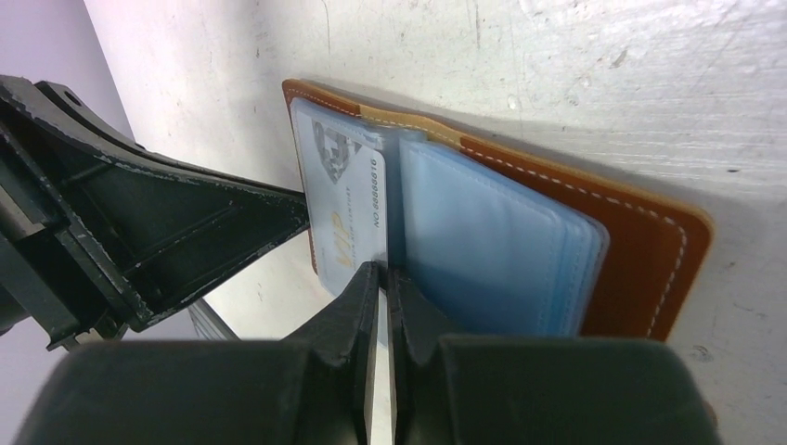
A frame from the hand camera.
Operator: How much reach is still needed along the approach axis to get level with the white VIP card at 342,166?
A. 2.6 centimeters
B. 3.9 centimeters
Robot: A. 2.6 centimeters
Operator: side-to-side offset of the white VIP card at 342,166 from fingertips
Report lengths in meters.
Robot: 0.014 meters left
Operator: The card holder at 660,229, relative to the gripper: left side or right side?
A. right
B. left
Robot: A. right
